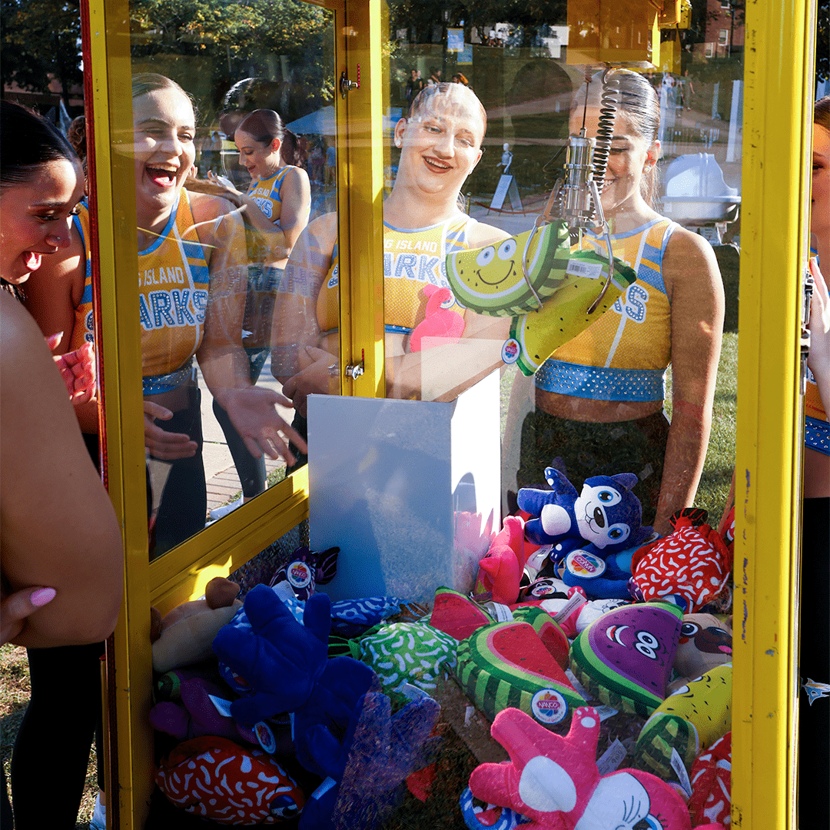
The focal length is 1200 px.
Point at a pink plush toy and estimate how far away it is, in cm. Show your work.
Location: (505, 562)
Endpoints: (496, 602), (514, 516)
Apparent span = sqrt((514 - 496)^2 + (602 - 516)^2) = 88 px
True span ≈ 13.8 cm
Distance from the camera = focal length * true span / apparent span = 1200 * 13.8 / 88 = 188.2 cm
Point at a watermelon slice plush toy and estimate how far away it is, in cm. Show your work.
Location: (515, 675)
Endpoints: (459, 643), (572, 708)
Apparent span = sqrt((572 - 459)^2 + (708 - 643)^2) = 130 px
True span ≈ 18.8 cm
Distance from the camera = focal length * true span / apparent span = 1200 * 18.8 / 130 = 173.5 cm
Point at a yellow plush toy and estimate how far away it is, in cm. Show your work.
Location: (687, 722)
Endpoints: (642, 767), (732, 664)
Apparent span = sqrt((732 - 642)^2 + (767 - 664)^2) = 137 px
True span ≈ 18.6 cm
Distance from the camera = focal length * true span / apparent span = 1200 * 18.6 / 137 = 162.9 cm
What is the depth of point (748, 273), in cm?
151.3
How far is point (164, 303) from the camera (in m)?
1.91
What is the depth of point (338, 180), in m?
2.27
